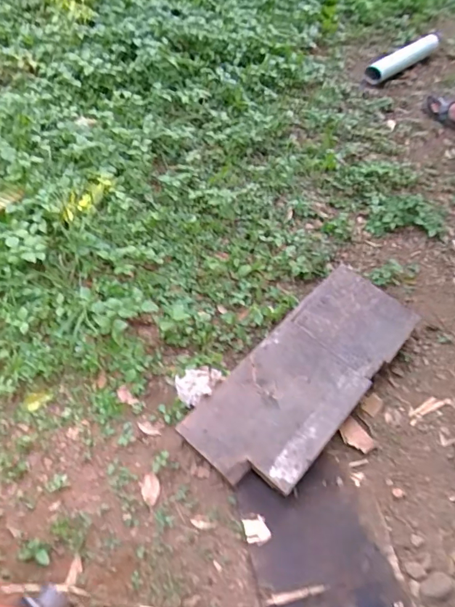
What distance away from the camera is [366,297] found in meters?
1.197

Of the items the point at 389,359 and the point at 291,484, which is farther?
the point at 389,359

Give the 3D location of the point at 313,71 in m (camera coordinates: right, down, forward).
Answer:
(0.299, -0.806, 1.530)

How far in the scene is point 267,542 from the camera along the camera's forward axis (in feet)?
3.024

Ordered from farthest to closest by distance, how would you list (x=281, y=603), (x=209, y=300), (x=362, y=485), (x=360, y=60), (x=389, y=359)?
(x=360, y=60)
(x=209, y=300)
(x=389, y=359)
(x=362, y=485)
(x=281, y=603)

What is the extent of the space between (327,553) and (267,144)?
1187mm

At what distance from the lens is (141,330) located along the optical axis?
1181 mm

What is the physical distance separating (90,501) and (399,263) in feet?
3.403

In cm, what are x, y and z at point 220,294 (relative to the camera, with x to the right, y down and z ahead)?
(-2.0, -2.5, 124.8)

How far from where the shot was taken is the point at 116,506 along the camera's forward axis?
935 millimetres

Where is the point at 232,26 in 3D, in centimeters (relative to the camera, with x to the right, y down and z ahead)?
(1.8, -97.0, 153.9)

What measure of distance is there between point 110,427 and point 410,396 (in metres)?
0.748

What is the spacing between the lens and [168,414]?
1.056 meters

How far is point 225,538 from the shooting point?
36.61 inches

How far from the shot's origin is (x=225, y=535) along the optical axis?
933 millimetres

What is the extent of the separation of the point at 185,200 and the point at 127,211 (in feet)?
0.612

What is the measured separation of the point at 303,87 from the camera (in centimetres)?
152.7

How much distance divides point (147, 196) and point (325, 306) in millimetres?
636

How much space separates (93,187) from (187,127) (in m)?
0.388

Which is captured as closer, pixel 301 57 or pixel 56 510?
pixel 56 510

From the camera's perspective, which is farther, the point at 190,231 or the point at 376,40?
the point at 376,40

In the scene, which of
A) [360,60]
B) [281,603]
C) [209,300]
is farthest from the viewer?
[360,60]

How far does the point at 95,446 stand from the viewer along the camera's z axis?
1.000m
